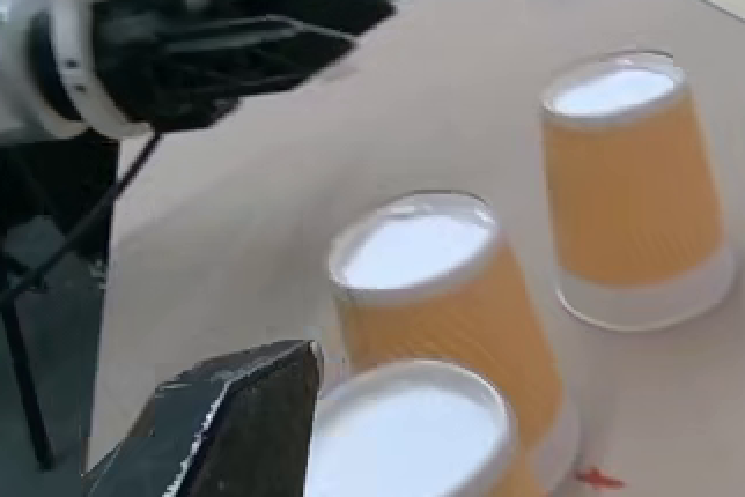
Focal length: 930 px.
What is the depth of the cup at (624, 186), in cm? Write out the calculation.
Real span: about 10.2 cm
Edges: (594, 60), (658, 327)
Apparent span = sqrt((658 - 594)^2 + (327 - 60)^2) = 275 px
Depth = focal length * real span / apparent span = 930 * 10.2 / 275 = 34.5 cm
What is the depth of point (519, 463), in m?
0.198
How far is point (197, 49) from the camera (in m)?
0.361
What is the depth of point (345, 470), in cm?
19.2
